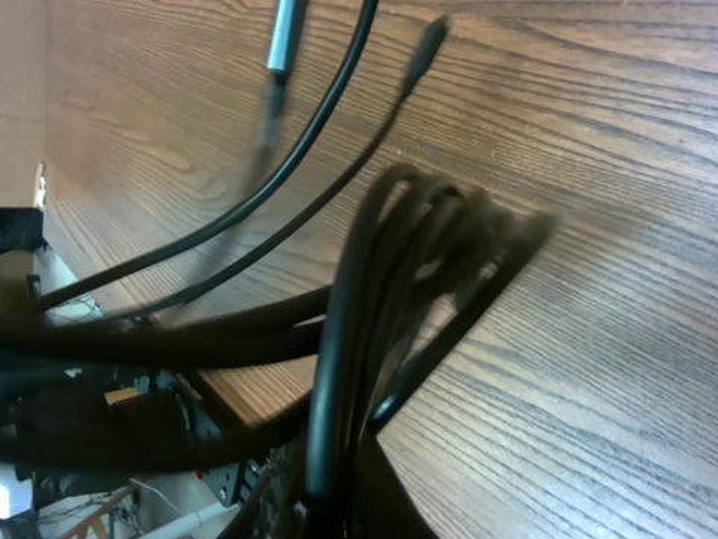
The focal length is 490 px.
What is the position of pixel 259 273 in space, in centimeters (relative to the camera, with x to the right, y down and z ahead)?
(-8.7, 0.3, 41.9)

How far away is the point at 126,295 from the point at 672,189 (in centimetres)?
59.5

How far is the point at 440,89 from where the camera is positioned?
0.29 m

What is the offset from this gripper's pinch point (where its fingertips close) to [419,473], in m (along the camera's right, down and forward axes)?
(0.043, 0.101, 0.229)

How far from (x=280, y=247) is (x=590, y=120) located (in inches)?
9.64

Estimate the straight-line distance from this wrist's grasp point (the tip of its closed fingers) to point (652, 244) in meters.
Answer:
0.19

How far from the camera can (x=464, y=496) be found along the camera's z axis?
0.30 m

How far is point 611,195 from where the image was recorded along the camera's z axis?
23.3 cm

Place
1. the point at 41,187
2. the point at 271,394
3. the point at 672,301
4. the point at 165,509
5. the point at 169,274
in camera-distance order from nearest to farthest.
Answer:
the point at 672,301 < the point at 271,394 < the point at 169,274 < the point at 41,187 < the point at 165,509

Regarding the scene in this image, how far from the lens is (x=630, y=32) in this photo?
222 millimetres

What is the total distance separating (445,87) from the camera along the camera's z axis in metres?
0.28

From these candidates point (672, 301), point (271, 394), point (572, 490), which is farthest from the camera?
point (271, 394)

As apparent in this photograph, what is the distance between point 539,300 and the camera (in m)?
0.26

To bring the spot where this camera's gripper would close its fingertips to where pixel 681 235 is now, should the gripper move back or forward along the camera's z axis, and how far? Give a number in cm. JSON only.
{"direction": "forward", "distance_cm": 12.1}

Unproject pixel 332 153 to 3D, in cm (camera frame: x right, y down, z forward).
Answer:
(-1.9, -8.4, 34.9)

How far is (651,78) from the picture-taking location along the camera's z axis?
21.8cm

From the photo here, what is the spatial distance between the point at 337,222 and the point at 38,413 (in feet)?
0.91

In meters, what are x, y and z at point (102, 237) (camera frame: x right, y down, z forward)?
(-0.352, -0.044, 0.650)

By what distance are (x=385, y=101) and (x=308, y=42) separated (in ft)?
0.29

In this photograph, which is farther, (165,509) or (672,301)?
(165,509)

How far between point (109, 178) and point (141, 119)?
117 mm

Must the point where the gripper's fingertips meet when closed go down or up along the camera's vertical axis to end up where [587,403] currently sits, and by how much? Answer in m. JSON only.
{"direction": "down", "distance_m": 0.034}

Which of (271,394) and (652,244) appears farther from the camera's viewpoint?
(271,394)

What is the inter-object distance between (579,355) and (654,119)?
11.6 centimetres

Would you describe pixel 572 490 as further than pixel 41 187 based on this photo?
No

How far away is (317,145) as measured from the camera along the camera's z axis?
0.36 metres

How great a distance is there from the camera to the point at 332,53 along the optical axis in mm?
341
